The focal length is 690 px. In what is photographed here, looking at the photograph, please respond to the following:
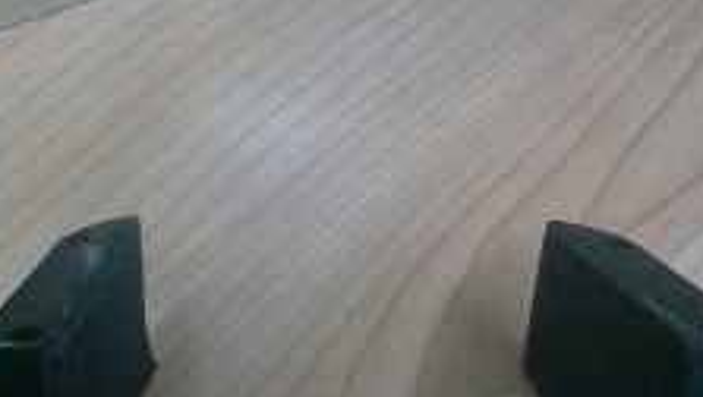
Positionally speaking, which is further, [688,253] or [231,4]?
[231,4]

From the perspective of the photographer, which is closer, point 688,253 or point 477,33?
point 688,253

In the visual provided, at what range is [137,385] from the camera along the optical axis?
95mm

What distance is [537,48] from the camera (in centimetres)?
14.5

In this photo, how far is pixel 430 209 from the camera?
0.401 feet

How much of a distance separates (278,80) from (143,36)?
30 millimetres

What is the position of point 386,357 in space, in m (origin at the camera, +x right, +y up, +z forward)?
(0.005, -0.025, 0.107)

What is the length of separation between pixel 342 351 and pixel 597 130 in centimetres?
6.6

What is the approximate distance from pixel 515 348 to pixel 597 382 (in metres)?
0.030

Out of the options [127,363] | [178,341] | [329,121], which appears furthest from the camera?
[329,121]

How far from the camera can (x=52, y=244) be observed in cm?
11.1

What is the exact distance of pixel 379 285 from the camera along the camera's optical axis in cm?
11.4

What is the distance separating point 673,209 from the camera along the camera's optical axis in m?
0.127

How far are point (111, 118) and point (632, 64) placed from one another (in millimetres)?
103

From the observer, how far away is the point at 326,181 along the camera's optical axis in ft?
0.405

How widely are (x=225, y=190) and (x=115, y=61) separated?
38 mm

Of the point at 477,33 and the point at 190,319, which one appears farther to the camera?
the point at 477,33

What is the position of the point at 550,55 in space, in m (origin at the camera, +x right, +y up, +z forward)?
(0.039, 0.028, 0.145)

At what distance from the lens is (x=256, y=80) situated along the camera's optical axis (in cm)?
13.4

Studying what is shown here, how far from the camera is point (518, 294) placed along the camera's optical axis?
0.378ft

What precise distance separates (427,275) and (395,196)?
0.016 meters

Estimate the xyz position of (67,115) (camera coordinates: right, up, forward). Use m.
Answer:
(-0.054, 0.016, 0.126)

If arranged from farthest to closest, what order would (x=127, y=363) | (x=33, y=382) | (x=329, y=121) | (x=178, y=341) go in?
(x=329, y=121)
(x=178, y=341)
(x=127, y=363)
(x=33, y=382)
